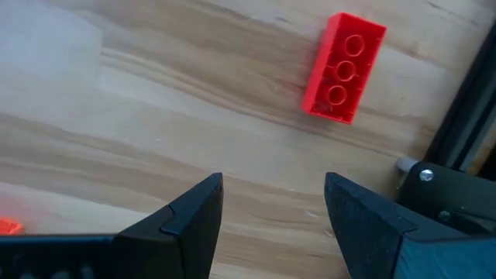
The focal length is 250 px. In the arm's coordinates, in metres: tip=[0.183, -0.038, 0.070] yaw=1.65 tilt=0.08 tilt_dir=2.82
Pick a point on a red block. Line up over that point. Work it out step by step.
Red block: pixel (353, 35)
Where the gripper would land: (263, 133)
Error right in the picture ≈ 0.054 m
Error up in the picture ≈ 0.068 m
Picture right, in the arm's axes = (cos(yaw), sin(yaw)) = (cos(1.65), sin(1.65)) = (-0.079, 0.997)
Picture up, in the arm's axes = (-sin(yaw), cos(yaw)) = (-0.997, -0.079)
Move = error right · picture right + error up · picture up = 0.054 · (-0.079, 0.997) + 0.068 · (-0.997, -0.079) = (-0.072, 0.048) m
Goal = tip + move = (0.183, -0.038) + (-0.072, 0.048) = (0.111, 0.010) m
Length of the move = √((-0.072)² + 0.048²) = 0.087 m
Already lined up (within 0.02 m)? 0.087 ≥ 0.02, so no
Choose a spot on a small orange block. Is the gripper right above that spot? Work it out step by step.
Small orange block: pixel (11, 227)
Where the gripper would land: (263, 133)
Error right in the picture ≈ -0.196 m
Error up in the picture ≈ -0.070 m
Picture right, in the arm's axes = (cos(yaw), sin(yaw)) = (cos(1.65), sin(1.65)) = (-0.079, 0.997)
Picture up, in the arm's axes = (-sin(yaw), cos(yaw)) = (-0.997, -0.079)
Move = error right · picture right + error up · picture up = -0.196 · (-0.079, 0.997) + (-0.070) · (-0.997, -0.079) = (0.085, -0.190) m
Goal = tip + move = (0.183, -0.038) + (0.085, -0.190) = (0.268, -0.228) m
Length of the move = √(0.085² + (-0.190)²) = 0.208 m
Lined up (within 0.02 m)? 0.208 ≥ 0.02, so no
